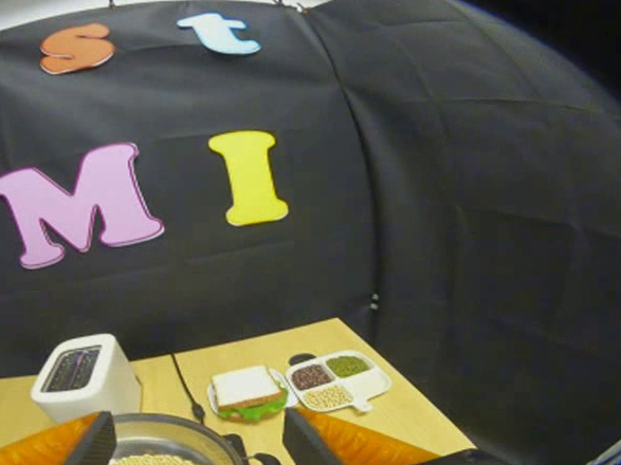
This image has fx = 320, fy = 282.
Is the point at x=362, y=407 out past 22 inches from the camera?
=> nope
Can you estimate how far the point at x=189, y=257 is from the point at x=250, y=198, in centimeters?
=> The distance is about 21.5 centimeters.
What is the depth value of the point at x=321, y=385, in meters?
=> Around 0.501 meters.
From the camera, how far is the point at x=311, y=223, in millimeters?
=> It's 838 millimeters away.
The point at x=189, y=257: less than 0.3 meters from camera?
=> nope
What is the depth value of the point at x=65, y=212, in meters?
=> Maybe 0.550 meters.
